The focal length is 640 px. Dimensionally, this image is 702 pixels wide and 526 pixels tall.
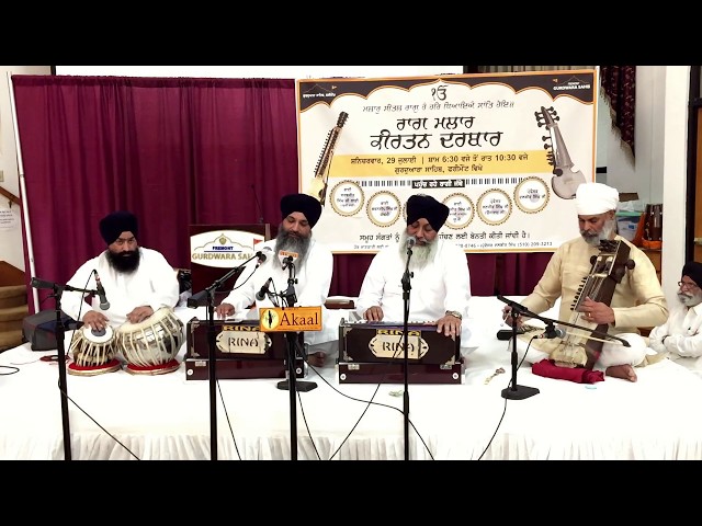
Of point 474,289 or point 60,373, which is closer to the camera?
point 60,373

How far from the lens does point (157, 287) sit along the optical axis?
3.99 meters

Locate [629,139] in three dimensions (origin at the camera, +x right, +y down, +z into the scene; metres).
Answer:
(2.70, -1.20, 6.20)

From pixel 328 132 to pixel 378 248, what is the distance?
1.10 meters

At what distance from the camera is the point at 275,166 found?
19.6 ft

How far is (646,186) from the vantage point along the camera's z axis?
614 centimetres

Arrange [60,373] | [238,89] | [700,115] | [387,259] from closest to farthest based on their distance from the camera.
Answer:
[60,373], [387,259], [700,115], [238,89]

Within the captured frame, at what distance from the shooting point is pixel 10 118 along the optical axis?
606 centimetres

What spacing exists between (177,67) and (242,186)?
127cm

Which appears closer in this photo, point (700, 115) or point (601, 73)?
point (700, 115)

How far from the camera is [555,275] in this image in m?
3.73

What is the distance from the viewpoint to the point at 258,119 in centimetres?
587

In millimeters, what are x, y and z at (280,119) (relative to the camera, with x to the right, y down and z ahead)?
(-652, -1319, 5887)

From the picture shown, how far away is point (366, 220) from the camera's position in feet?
18.4

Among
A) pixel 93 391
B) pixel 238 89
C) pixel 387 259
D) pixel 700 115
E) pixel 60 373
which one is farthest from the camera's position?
pixel 238 89

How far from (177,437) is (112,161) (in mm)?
3770

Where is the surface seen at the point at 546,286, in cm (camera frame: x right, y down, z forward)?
(116, 14, 378)

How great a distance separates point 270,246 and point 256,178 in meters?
2.01

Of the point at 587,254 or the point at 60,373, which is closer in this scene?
the point at 60,373

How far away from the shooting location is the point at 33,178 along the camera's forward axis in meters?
5.80

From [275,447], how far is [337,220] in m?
3.06

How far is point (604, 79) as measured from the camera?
621cm

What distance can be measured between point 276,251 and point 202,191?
7.57ft
